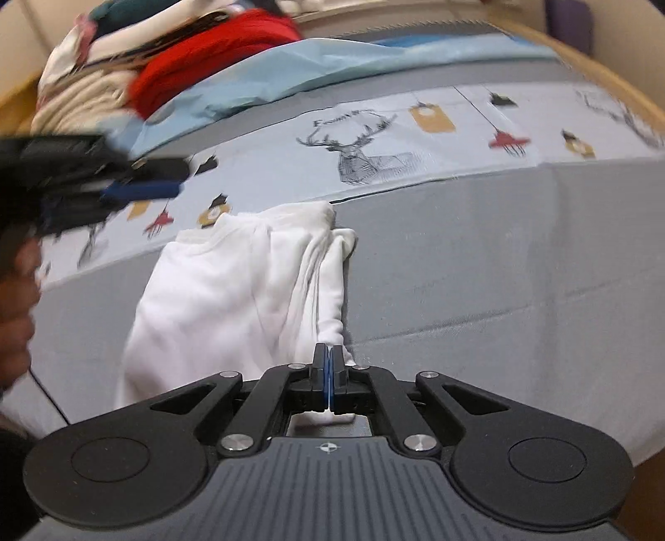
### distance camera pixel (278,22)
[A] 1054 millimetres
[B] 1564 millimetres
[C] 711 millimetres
C

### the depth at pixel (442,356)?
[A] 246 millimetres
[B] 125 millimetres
A

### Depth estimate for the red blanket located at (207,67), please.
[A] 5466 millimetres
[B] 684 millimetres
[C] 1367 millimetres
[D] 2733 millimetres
B

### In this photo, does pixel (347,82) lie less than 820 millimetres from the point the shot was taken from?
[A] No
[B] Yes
B

